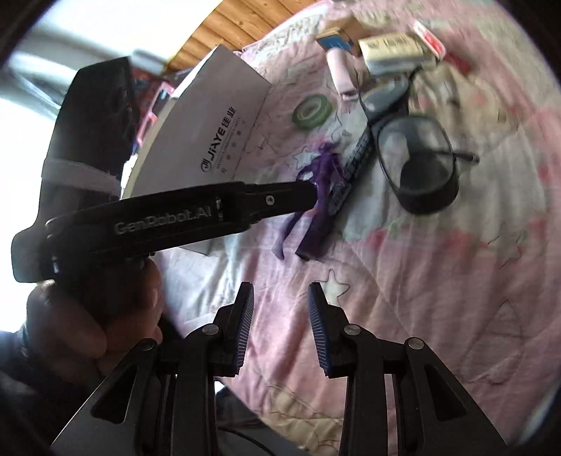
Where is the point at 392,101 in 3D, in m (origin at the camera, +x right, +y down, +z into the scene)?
(0.102, -0.117, 0.148)

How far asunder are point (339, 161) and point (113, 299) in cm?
19.0

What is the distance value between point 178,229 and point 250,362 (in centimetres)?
15.9

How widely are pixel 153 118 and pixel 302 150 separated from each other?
909 millimetres

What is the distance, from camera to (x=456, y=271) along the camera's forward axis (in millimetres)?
92

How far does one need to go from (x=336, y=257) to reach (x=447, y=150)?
115mm

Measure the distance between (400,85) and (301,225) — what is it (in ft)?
0.553

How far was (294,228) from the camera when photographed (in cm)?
18.7

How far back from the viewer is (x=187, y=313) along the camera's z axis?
263 millimetres

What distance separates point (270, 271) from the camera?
19.0 centimetres

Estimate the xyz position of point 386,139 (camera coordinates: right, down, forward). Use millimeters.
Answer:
(78, -67, 132)

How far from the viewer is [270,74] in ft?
1.107

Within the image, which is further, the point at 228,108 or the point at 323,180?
the point at 228,108

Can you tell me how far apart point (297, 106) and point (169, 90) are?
0.761 meters

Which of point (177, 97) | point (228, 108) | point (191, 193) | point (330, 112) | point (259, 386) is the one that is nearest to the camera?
point (191, 193)

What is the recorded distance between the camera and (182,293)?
290mm

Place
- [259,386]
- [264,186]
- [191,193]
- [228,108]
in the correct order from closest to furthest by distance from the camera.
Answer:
1. [191,193]
2. [264,186]
3. [259,386]
4. [228,108]

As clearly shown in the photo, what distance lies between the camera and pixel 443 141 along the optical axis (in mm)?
112

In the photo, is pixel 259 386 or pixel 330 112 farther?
pixel 330 112

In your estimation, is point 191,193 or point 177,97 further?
point 177,97

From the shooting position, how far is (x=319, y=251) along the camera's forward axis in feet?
0.533

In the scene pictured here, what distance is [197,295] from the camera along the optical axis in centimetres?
25.3

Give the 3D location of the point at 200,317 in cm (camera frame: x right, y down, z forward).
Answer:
(-9.4, 10.5, 23.7)
